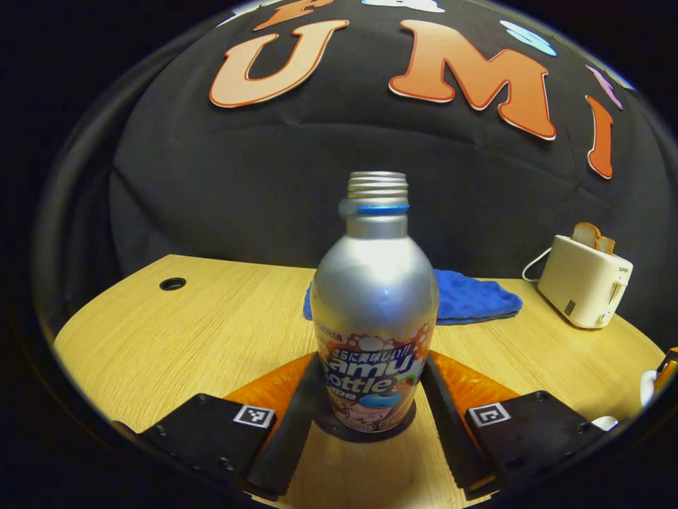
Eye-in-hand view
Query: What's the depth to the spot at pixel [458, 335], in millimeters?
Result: Around 257 mm.
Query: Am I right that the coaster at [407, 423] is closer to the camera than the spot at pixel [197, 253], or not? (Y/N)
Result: Y
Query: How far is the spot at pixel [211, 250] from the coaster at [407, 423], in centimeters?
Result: Approximately 52.1 cm.
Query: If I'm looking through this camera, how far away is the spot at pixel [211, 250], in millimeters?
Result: Somewhere near 473 mm.
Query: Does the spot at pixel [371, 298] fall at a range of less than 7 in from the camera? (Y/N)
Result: Y
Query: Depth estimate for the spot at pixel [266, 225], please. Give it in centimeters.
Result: That's 43.6 cm.
